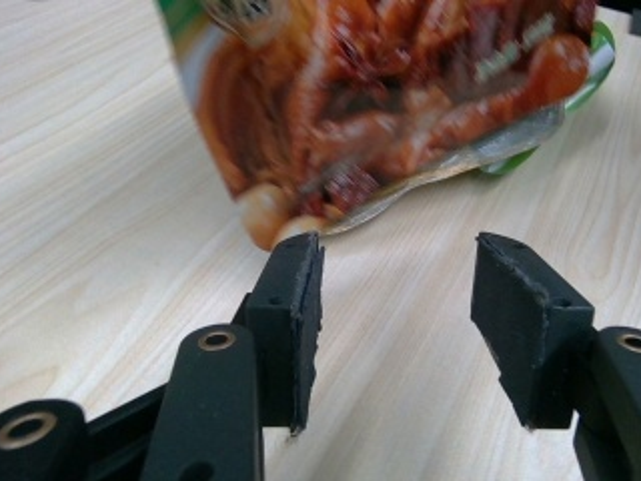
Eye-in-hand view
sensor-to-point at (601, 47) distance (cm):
23
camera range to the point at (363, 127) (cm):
16
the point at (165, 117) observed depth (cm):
26
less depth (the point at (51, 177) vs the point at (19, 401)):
point at (19, 401)
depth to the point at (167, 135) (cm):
25
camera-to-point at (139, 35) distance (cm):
32
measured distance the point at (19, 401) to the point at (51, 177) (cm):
12
